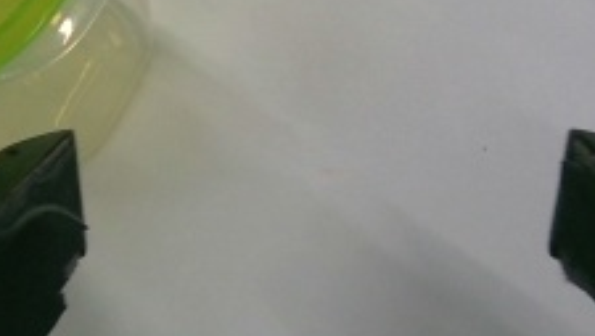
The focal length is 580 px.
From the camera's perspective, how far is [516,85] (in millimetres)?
153

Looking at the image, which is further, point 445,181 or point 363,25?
point 363,25

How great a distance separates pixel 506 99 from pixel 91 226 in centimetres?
11.3

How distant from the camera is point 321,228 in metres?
0.14

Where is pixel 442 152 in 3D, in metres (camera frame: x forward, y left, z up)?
(0.147, -0.036, 0.004)

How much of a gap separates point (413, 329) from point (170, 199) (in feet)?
0.22

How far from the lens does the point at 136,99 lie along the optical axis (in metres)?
0.16

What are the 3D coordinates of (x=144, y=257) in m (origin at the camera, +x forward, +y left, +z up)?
(0.142, 0.038, -0.022)

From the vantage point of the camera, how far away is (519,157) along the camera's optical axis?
144mm

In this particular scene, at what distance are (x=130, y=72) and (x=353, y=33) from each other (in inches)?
2.62

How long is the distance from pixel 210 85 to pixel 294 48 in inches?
1.05

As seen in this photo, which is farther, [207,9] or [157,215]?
[207,9]

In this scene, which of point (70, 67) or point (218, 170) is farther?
point (70, 67)

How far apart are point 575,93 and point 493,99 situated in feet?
0.07

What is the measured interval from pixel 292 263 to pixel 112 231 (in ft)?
0.15

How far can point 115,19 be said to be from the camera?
17.7 centimetres

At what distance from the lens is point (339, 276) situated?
13.6 centimetres

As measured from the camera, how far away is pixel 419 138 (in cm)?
14.9

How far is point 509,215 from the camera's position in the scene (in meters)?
0.14

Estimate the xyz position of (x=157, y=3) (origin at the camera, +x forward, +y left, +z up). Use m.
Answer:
(0.178, 0.045, 0.052)

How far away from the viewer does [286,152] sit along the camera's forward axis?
0.15 metres
